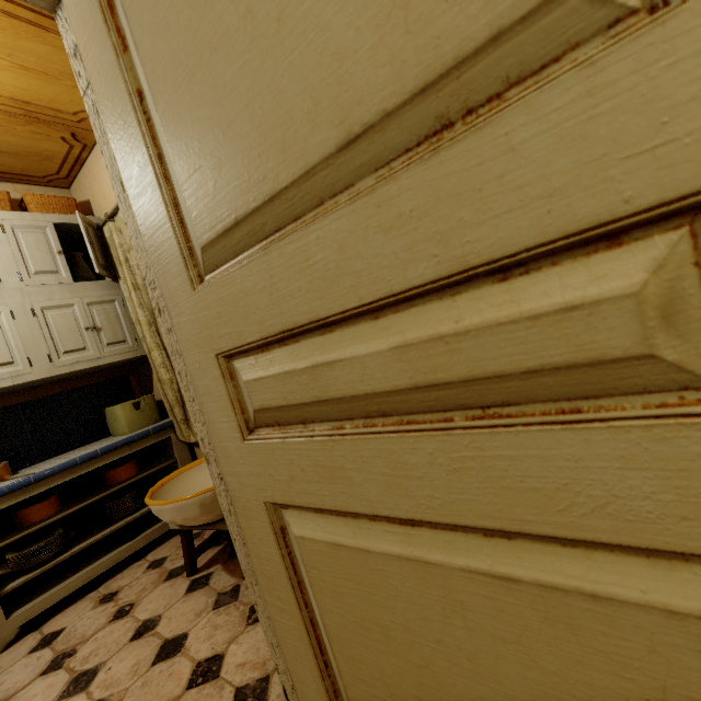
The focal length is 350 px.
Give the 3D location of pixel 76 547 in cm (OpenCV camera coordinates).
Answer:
(-172, 123, 220)

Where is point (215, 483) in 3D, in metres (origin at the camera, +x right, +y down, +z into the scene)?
(-0.39, 0.38, 1.01)

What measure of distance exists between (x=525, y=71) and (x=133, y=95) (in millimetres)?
815

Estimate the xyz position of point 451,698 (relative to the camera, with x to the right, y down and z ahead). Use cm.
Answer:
(18, 62, 63)

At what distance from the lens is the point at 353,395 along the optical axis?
0.60 meters

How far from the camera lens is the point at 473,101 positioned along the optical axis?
0.41 meters

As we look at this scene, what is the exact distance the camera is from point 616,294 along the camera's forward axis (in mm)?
364

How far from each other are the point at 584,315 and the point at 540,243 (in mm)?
93

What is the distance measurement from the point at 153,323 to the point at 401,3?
2.41m

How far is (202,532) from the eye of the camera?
250cm

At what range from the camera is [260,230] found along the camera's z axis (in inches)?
25.7

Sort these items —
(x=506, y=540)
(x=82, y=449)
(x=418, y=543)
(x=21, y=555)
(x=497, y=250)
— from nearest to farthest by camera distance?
(x=497, y=250) < (x=506, y=540) < (x=418, y=543) < (x=21, y=555) < (x=82, y=449)

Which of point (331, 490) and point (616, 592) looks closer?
point (616, 592)

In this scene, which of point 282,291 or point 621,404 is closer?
point 621,404

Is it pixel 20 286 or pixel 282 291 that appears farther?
pixel 20 286

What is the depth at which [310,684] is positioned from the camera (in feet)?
2.96

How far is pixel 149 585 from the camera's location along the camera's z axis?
2041 millimetres

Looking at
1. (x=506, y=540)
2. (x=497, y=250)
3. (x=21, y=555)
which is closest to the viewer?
(x=497, y=250)

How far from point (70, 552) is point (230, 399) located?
7.35 ft

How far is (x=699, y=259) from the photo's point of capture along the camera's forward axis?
34 cm

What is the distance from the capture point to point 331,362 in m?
0.61

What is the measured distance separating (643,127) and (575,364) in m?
0.23

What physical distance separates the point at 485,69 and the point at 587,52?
0.10 metres
